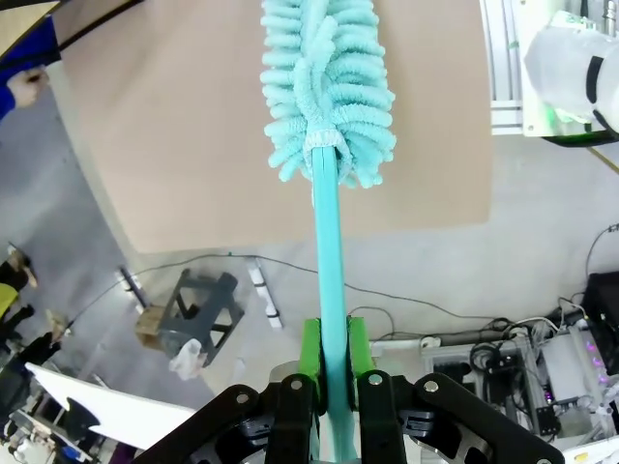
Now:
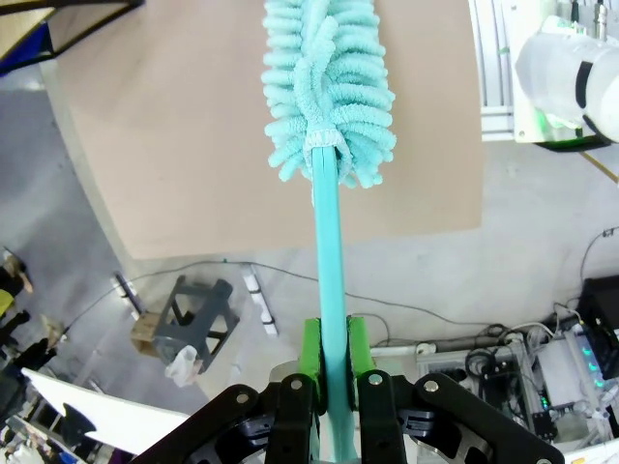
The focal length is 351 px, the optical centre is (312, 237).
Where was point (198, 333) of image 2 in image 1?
[203, 326]
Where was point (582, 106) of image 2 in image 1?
[593, 101]
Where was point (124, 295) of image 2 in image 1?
[128, 288]
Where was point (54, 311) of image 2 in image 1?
[58, 305]
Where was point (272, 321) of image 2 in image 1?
[276, 314]
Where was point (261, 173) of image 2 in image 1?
[269, 166]
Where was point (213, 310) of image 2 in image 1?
[218, 303]
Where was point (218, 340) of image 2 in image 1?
[222, 333]
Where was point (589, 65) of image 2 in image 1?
[600, 60]
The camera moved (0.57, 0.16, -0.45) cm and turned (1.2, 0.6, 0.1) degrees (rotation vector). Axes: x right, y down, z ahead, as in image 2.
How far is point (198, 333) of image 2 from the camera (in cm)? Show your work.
Same point in image 1: (203, 326)
Lens distortion: too large to triangulate
Depth ≈ 158.4 cm
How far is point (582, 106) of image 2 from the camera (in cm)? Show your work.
Same point in image 1: (593, 101)
Lens distortion: too large to triangulate
Depth ≈ 30.6 cm
